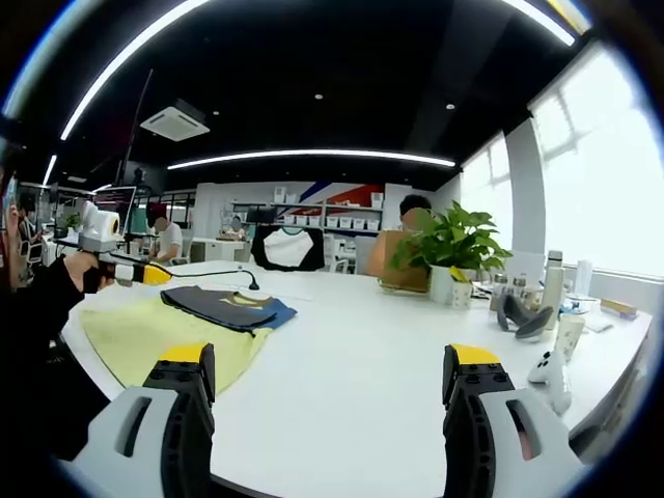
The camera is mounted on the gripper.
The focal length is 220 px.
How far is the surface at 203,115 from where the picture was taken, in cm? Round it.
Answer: 239 cm
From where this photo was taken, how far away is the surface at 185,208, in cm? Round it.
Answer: 553 cm
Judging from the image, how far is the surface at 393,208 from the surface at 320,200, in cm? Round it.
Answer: 184 cm
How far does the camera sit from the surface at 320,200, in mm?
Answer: 5424 mm
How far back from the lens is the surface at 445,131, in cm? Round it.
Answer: 267 cm
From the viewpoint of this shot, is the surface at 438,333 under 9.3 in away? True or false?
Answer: false
